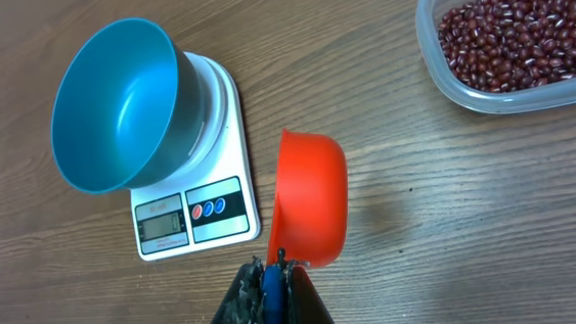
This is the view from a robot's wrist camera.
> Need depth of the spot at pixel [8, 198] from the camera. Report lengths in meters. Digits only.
0.521
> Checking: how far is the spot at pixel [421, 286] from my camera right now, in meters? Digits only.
0.261
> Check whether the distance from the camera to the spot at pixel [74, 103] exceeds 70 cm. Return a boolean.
false
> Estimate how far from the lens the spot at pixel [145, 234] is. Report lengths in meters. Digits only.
0.364
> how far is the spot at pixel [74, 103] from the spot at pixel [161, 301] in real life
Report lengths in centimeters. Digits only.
23.1
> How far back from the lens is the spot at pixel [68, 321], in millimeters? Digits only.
414
